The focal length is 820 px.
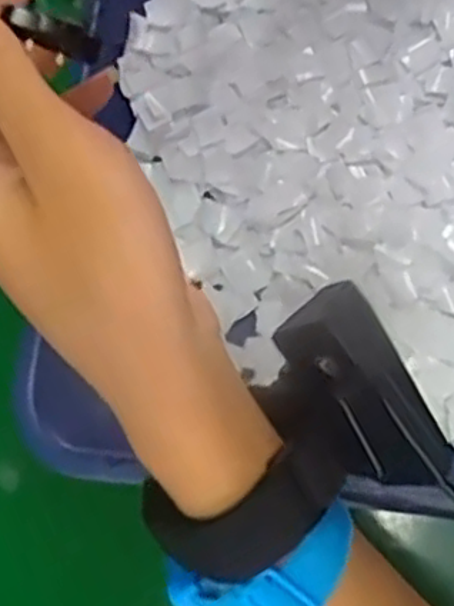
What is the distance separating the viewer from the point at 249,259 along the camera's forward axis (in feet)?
1.368

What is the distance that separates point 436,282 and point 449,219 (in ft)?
0.105

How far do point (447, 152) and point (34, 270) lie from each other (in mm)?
249

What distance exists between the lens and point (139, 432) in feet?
0.777

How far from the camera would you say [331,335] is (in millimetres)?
273

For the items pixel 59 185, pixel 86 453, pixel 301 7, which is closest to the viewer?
pixel 59 185

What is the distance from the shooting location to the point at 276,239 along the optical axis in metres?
0.414

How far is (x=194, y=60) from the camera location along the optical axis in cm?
42.9

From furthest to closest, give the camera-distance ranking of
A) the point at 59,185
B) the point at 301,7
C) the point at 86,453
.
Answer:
the point at 301,7 > the point at 86,453 > the point at 59,185

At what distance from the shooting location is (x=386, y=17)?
1.385ft

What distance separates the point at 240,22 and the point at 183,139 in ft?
0.236

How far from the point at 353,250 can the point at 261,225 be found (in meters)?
0.048

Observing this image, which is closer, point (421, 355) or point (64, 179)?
point (64, 179)

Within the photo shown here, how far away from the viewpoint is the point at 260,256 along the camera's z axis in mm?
415

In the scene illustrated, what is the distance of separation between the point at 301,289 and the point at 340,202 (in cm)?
4.8

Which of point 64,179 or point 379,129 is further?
point 379,129

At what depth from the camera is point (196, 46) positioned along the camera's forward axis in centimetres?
43.2

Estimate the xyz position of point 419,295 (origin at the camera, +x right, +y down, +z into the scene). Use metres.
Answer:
(0.094, -0.004, 0.397)

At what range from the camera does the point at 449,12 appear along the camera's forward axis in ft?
1.368

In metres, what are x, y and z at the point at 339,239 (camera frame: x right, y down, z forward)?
(0.056, -0.032, 0.407)

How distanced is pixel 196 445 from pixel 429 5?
293 millimetres

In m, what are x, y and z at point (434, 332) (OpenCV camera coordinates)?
(0.101, 0.014, 0.396)
